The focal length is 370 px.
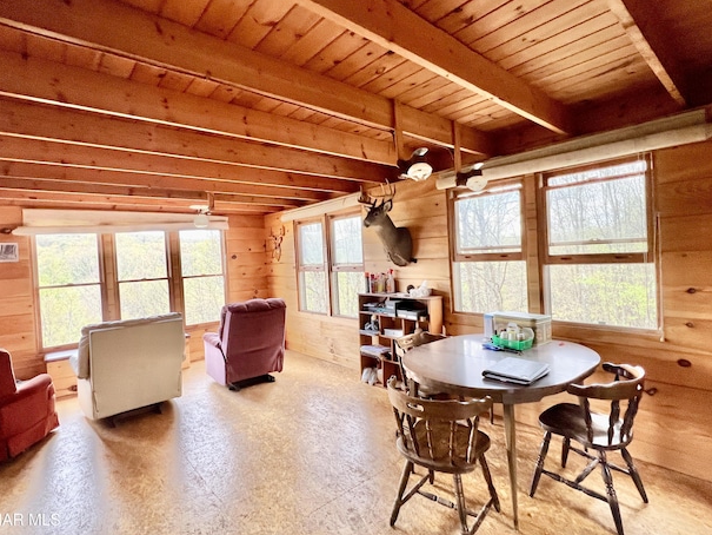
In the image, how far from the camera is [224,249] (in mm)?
6067

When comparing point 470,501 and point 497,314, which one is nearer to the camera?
point 470,501

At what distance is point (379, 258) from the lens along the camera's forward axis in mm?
4406

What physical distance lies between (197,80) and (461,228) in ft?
8.30

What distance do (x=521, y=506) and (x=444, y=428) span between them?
60 centimetres

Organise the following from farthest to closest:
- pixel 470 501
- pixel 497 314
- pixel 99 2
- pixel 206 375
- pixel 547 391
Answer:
pixel 206 375
pixel 497 314
pixel 470 501
pixel 547 391
pixel 99 2

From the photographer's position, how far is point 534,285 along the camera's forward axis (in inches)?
118

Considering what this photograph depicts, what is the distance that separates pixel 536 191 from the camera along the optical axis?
296 centimetres

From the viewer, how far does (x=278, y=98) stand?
1895mm

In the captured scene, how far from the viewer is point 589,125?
8.82 ft

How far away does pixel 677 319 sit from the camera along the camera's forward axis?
235 cm

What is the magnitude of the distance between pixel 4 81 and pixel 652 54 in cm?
291

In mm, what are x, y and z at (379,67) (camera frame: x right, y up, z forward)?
(130, 1108, 2015)

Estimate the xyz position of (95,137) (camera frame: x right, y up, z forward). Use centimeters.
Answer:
(-172, 86, 241)

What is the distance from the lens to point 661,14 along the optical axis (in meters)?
1.60

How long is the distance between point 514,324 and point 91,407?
368cm

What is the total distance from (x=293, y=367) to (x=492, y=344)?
3.15 meters

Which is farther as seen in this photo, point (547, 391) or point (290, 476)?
point (290, 476)

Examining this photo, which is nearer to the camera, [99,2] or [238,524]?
[99,2]

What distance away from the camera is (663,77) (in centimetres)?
183

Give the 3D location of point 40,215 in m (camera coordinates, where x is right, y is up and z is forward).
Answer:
(-3.82, 0.64, 4.41)

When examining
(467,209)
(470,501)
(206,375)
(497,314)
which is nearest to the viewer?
(470,501)

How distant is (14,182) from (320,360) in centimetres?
393
